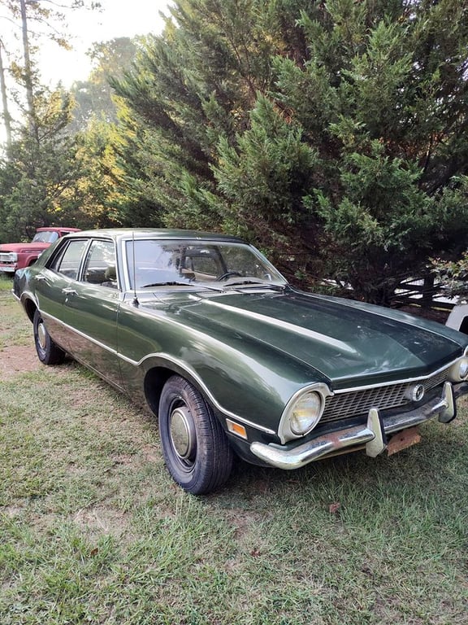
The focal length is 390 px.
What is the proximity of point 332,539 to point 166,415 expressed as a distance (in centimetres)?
113

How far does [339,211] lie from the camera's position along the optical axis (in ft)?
13.4

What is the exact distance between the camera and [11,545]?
5.99 feet

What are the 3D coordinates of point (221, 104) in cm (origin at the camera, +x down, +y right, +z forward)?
(-309, -19, 575)

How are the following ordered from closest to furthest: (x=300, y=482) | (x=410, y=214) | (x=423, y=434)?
1. (x=300, y=482)
2. (x=423, y=434)
3. (x=410, y=214)

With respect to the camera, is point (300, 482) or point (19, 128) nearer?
point (300, 482)

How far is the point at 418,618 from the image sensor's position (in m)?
1.54

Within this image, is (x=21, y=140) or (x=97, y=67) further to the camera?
(x=97, y=67)

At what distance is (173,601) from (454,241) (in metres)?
4.22

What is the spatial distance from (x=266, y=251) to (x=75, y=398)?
119 inches

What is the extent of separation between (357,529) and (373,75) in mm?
3909

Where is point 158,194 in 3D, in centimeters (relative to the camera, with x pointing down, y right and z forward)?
(-205, -131, 669)

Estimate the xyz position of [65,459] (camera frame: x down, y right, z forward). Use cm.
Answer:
(96, -111, 254)

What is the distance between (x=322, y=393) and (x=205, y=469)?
0.79 m

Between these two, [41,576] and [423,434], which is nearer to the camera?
[41,576]

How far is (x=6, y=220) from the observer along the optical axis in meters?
12.5

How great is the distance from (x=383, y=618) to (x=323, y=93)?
444 cm

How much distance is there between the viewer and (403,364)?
81.9 inches

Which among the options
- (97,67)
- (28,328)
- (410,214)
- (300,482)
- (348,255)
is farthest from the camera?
(97,67)

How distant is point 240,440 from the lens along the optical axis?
1875mm

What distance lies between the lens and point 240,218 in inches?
197

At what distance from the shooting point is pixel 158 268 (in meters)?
3.06

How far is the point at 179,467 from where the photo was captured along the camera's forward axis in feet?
7.59
